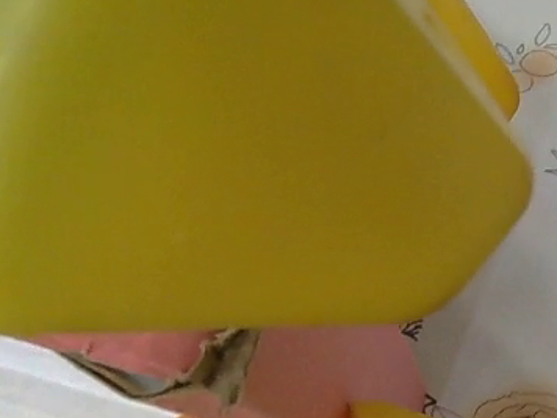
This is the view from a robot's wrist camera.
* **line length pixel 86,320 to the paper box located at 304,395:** 54 millimetres
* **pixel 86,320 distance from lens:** 36 millimetres
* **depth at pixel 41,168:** 31 millimetres
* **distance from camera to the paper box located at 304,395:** 85 millimetres
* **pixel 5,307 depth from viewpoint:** 34 millimetres
